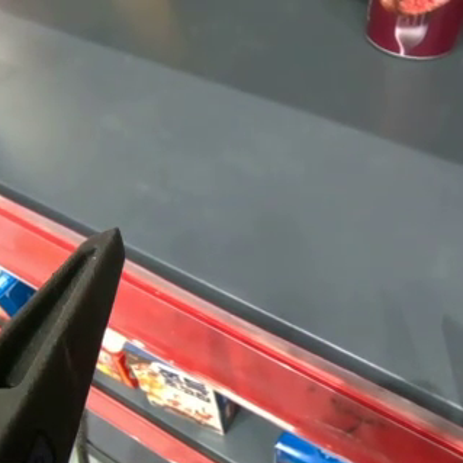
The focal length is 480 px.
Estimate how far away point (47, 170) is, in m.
0.218
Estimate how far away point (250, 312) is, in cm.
18.2
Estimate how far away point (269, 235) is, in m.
0.200
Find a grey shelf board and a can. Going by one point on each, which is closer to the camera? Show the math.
Grey shelf board: pixel (308, 169), depth ≈ 22.2 cm
Can: pixel (414, 26), depth ≈ 29.8 cm
Comparison: 22.2 < 29.8
Closer to the camera: grey shelf board
